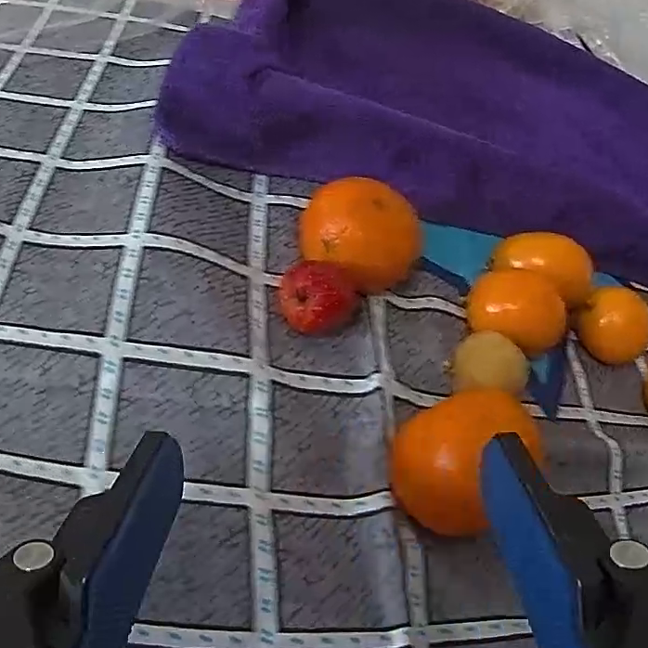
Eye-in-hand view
Which horizontal direction does the large orange at pixel column 437, row 448 take toward the small red fruit at pixel column 319, row 298 in this image, right or left?
Answer:
left
With the gripper camera view in mind, would the small red fruit at pixel column 319, row 298 be wider than 40 millimeters?
Answer:
Nope.
On the screen, to get to the small red fruit at pixel column 319, row 298, which vertical direction does the large orange at pixel column 437, row 448 need to take?
Answer:
up
the move from the small red fruit at pixel column 319, row 298 to the purple towel at pixel column 344, row 68 in camera left/right, up/down, forward/back? (Unit: mm) Use signs: + is right and down and forward.
Answer:
[10, -123, 121]
Against the purple towel at pixel column 344, row 68, is the large orange at pixel column 437, row 448 nearer to or farther from the camera? Reply closer or farther.
Answer:
closer
